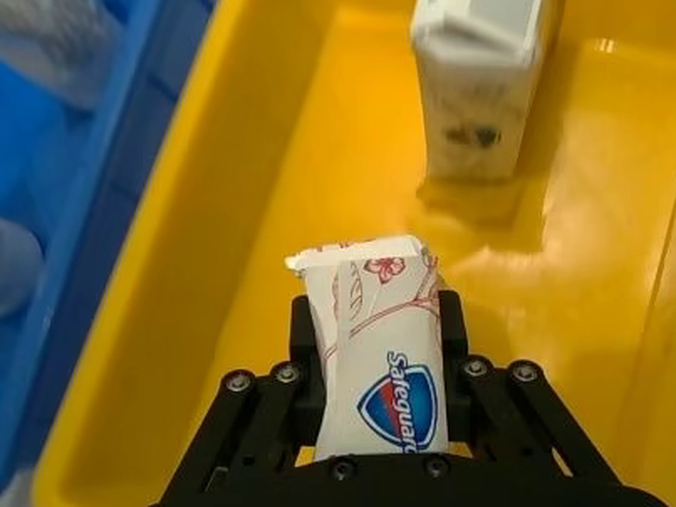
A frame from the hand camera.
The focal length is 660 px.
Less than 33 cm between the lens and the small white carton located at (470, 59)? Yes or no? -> Yes
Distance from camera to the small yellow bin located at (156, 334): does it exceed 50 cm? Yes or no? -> No
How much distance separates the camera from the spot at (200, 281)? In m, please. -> 0.254 m
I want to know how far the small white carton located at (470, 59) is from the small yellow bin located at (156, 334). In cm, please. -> 14.5 cm
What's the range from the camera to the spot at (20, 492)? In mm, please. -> 304 mm
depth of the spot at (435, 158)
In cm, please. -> 24.7 cm
